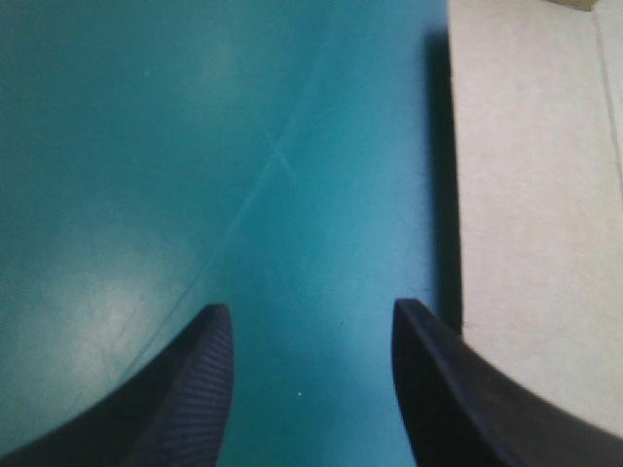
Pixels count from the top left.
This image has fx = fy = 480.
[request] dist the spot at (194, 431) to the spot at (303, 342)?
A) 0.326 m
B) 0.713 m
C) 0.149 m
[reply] C
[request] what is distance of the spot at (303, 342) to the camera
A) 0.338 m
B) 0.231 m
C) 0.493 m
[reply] B
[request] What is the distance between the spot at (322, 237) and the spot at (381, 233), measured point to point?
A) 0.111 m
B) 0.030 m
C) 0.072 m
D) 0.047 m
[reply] B
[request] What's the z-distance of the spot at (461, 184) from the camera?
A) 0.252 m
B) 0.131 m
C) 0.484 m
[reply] A
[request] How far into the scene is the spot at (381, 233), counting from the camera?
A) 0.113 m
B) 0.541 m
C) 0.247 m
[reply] C
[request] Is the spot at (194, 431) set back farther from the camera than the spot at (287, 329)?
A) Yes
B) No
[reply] B
